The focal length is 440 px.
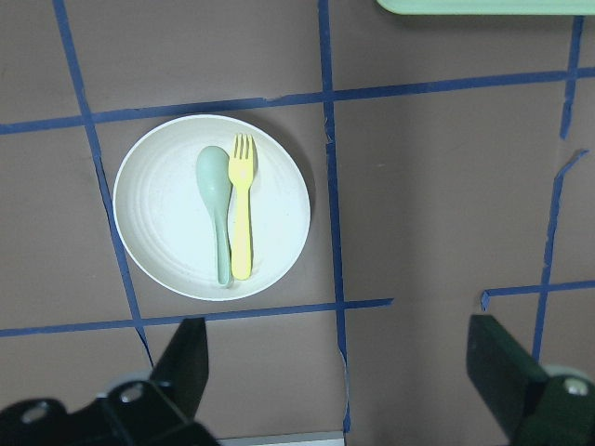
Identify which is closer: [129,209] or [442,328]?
[129,209]

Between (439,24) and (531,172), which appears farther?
(531,172)

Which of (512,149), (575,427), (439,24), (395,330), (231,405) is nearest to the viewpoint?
(575,427)

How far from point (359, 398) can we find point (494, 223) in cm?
27.3

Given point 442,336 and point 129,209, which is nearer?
point 129,209

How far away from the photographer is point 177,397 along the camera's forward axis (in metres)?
0.111

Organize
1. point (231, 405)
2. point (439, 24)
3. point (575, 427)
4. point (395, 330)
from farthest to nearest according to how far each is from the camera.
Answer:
1. point (231, 405)
2. point (395, 330)
3. point (439, 24)
4. point (575, 427)

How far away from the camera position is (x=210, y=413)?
556 mm

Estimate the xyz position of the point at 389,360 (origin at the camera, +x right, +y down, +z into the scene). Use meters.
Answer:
(0.103, 0.170, 0.533)

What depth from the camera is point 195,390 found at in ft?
0.423

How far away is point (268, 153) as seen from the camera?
17.26 inches

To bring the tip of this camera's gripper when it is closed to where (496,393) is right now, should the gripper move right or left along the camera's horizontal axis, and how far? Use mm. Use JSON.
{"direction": "right", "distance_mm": 43}

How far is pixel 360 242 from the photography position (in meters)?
0.479

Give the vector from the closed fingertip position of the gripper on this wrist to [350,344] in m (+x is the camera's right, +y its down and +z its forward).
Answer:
(0.044, 0.109, 0.365)

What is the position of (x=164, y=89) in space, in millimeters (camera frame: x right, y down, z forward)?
(-136, -128, 420)

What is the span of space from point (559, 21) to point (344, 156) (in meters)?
0.236

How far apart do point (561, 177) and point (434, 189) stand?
0.135 meters

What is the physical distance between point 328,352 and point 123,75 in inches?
14.88

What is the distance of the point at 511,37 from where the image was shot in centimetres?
41.0

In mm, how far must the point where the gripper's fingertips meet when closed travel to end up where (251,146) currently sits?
298

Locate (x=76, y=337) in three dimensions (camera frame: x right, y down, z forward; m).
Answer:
(-0.270, 0.137, 0.513)

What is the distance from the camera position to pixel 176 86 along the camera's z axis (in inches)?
16.51

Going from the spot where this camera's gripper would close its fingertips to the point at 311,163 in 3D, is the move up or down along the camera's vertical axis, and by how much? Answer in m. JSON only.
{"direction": "up", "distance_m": 0.098}

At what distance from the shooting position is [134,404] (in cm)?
9.4

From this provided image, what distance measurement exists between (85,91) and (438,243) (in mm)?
395

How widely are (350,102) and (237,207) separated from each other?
155mm

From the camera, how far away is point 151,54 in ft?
1.340
